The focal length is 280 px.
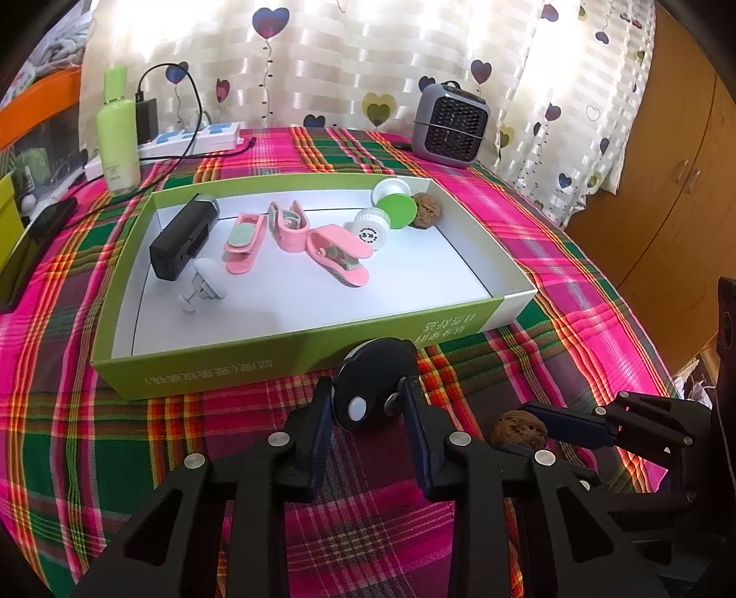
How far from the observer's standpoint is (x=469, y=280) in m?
0.204

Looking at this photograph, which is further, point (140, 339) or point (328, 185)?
point (328, 185)

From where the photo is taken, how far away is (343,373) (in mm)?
105

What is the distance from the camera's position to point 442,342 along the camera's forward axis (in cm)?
16.0

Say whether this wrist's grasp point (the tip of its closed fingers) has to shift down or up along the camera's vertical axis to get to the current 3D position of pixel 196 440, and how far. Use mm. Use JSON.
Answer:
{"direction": "down", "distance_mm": 21}

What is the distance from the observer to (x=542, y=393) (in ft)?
0.495

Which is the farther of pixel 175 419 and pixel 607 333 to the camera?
pixel 607 333

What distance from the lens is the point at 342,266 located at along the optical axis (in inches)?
6.69

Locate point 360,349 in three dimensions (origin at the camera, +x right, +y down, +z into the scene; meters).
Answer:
(-0.003, 0.014, 0.110)

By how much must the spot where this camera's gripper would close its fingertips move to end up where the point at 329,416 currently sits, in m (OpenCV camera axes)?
(-0.013, 0.002, -0.035)

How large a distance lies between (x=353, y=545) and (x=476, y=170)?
530mm

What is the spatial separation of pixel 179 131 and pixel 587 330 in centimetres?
56.5

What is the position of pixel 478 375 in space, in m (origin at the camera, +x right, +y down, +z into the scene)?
(0.063, 0.035, 0.151)

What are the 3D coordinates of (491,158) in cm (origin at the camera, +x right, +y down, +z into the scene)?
(29.3, -36.4, 54.9)

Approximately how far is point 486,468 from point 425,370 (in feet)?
0.274

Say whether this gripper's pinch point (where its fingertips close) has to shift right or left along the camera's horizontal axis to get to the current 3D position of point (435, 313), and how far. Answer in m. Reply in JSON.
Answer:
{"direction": "right", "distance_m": 0.032}

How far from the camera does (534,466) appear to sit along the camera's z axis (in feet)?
0.200

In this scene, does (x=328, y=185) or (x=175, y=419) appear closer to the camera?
(x=175, y=419)

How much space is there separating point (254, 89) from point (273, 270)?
0.426m

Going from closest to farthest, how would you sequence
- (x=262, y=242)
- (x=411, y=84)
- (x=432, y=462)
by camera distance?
1. (x=432, y=462)
2. (x=262, y=242)
3. (x=411, y=84)

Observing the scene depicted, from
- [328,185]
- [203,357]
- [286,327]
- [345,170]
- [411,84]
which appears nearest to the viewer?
[203,357]

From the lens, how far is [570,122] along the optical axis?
0.540 m

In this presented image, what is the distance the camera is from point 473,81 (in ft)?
1.506

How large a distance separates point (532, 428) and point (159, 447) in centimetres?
17.2

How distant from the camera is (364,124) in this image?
0.484m

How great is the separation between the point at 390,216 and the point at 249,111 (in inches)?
15.71

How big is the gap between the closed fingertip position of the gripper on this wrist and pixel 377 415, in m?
0.020
